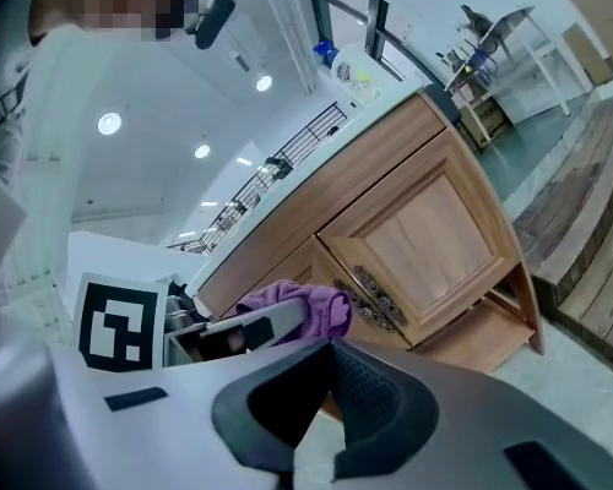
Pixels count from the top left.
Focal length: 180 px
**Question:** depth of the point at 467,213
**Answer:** The point at 467,213 sits about 9.3 inches away.

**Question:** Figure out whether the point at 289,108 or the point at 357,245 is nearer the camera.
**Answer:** Closer: the point at 357,245

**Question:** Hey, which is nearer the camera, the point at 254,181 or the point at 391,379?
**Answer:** That's the point at 391,379.

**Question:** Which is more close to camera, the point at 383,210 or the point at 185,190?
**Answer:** Going with the point at 383,210.

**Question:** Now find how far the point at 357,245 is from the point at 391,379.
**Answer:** approx 9.3 inches

